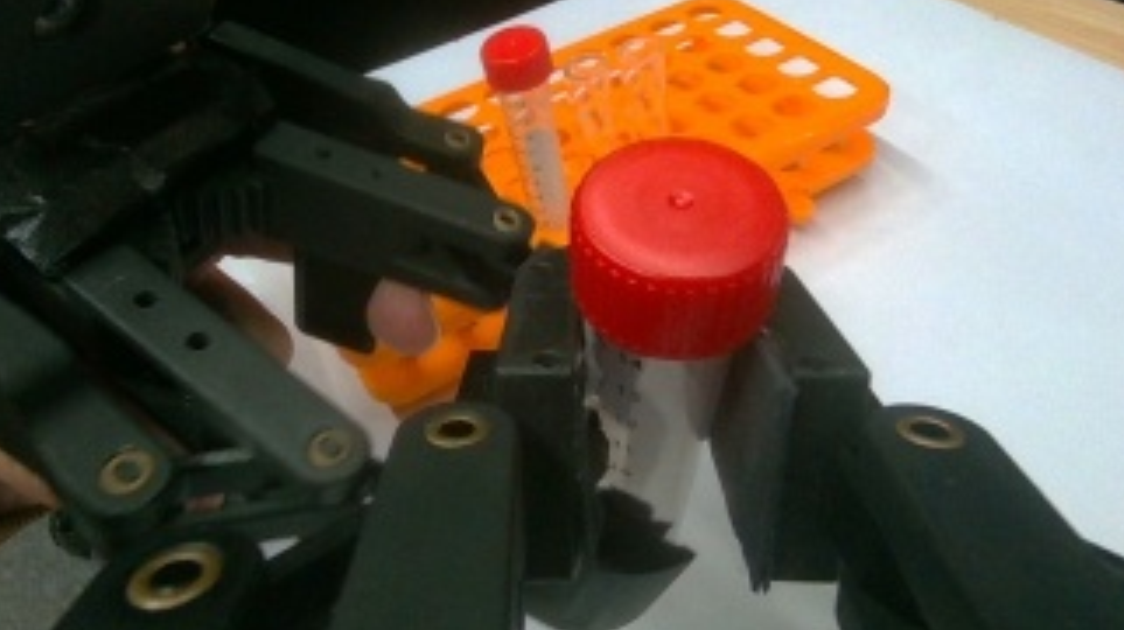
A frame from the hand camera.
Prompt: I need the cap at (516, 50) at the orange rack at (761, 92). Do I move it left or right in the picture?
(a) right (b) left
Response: (a) right

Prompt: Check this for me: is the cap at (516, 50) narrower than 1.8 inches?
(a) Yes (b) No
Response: (a) Yes

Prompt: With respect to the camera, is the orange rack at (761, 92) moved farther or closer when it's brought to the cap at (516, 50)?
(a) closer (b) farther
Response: (a) closer

